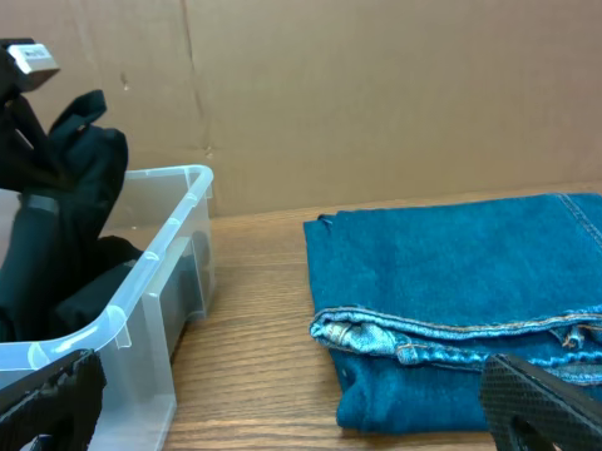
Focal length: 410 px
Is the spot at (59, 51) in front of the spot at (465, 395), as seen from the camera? No
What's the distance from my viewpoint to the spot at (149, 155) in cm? Approx. 59.7 cm
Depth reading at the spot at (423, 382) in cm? Approx. 26.9 cm
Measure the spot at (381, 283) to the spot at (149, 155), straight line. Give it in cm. Approx. 41.7 cm
